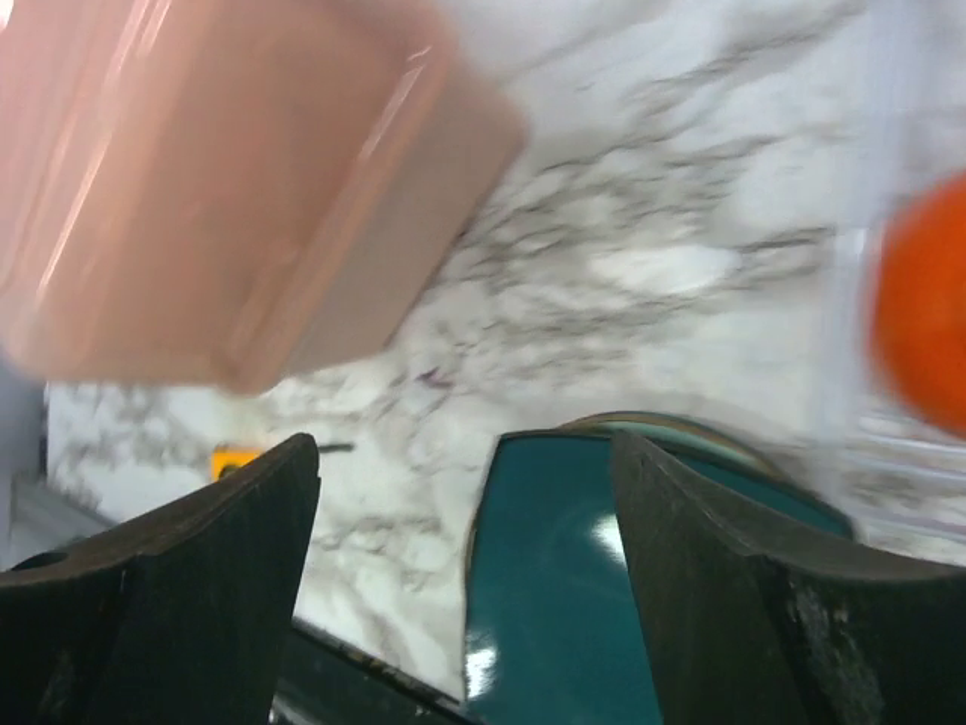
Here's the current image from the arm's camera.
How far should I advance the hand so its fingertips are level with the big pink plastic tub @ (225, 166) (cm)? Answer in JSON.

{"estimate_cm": 11.4}

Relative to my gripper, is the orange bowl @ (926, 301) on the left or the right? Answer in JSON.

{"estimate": "right"}

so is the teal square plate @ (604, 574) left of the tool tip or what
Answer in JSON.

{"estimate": false}

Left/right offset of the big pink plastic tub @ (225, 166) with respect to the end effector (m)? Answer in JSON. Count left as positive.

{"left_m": 0.089}

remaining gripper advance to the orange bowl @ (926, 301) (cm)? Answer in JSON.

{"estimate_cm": 6.1}

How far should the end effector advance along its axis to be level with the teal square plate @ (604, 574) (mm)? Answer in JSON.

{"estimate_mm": 30}

